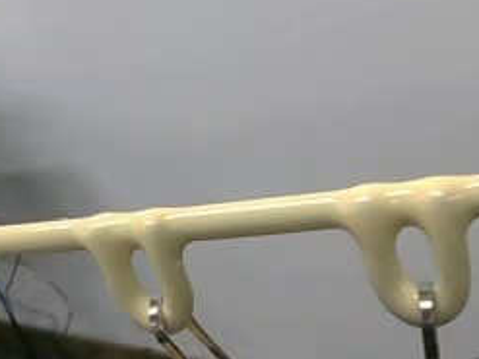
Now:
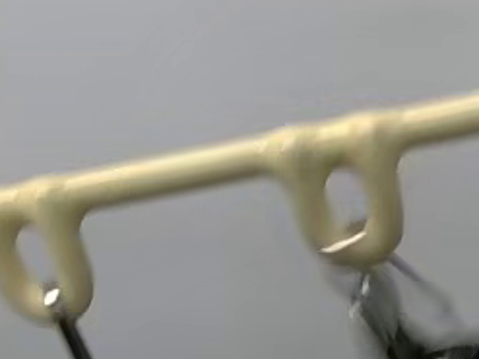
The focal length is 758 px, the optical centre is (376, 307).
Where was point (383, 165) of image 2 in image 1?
moved
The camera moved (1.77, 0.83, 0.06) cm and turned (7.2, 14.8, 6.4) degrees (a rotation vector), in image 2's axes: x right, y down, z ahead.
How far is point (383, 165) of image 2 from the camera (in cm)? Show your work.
In image 1: it moved, so can't triangulate
Estimated depth: about 11.4 cm
